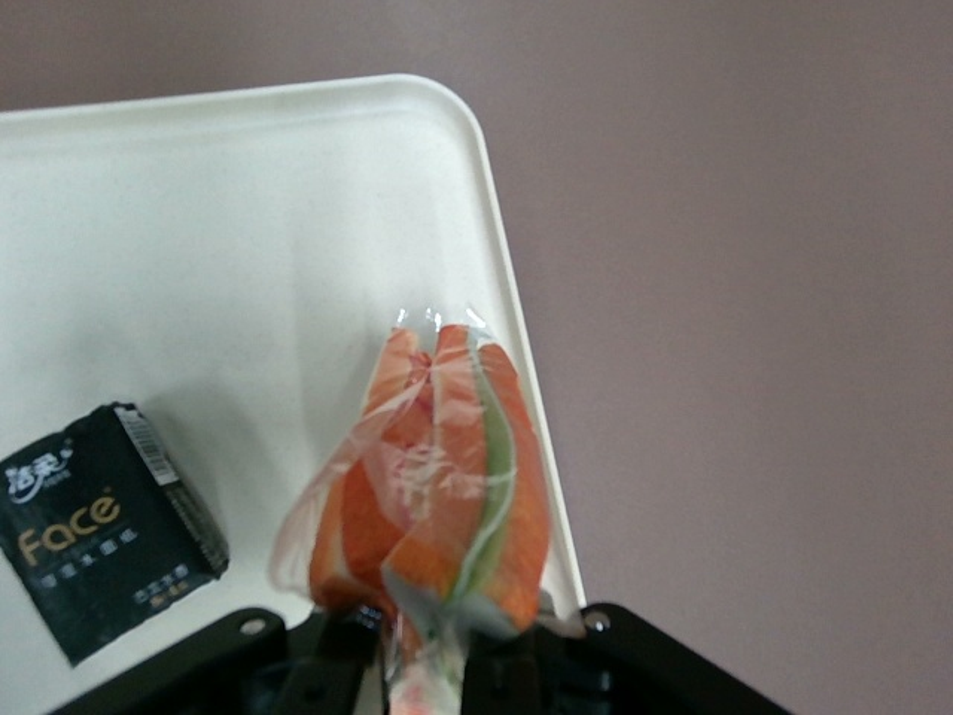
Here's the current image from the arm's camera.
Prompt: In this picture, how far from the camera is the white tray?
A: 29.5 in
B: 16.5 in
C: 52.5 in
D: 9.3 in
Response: D

